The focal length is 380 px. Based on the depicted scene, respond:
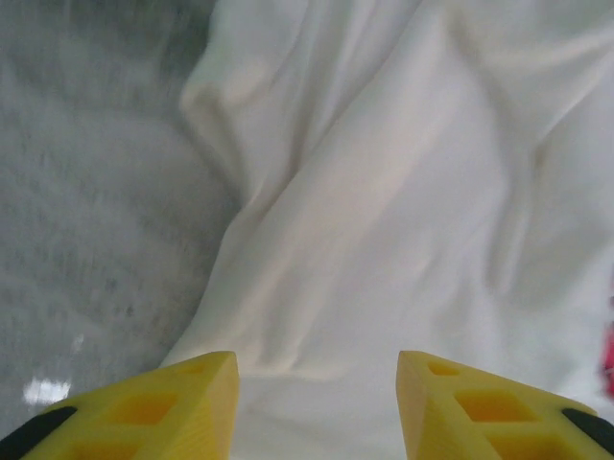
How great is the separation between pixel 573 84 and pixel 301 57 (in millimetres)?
128

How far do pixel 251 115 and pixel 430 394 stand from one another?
0.325ft

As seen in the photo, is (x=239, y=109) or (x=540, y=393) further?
(x=239, y=109)

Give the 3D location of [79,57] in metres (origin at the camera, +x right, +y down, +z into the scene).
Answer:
(-0.068, -0.051, 0.109)

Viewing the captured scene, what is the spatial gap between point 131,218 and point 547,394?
0.382 ft

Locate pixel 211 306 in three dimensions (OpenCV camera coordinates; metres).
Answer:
(-0.034, 0.026, 0.128)

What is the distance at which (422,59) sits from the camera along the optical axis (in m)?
0.145

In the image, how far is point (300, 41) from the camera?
12.9cm

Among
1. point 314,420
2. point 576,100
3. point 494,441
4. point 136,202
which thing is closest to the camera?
point 494,441

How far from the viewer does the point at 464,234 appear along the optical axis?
157 millimetres

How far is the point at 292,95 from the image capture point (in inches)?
5.12

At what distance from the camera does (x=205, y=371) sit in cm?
7.9

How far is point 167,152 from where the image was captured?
11.9cm

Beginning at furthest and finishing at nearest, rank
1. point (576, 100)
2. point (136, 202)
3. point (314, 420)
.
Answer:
1. point (576, 100)
2. point (314, 420)
3. point (136, 202)

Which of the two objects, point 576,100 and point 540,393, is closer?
point 540,393

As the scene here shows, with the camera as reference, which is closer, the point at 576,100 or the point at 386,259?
the point at 386,259

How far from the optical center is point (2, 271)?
10.8 cm

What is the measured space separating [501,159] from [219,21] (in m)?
0.123

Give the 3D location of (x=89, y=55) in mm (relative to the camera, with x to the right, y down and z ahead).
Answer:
(-66, -52, 110)

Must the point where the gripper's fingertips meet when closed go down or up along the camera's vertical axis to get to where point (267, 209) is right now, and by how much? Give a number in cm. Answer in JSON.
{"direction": "up", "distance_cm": 4.2}

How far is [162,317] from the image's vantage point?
0.123 m

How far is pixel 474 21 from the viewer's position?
0.150 m

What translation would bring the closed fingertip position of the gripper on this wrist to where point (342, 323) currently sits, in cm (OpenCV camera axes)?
(1.0, 0.0, 5.1)

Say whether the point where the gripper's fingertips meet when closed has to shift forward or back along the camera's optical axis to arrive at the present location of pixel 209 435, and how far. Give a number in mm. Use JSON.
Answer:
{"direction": "back", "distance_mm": 21}

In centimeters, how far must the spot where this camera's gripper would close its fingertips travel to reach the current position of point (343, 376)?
5.9

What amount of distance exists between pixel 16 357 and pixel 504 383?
0.132 metres
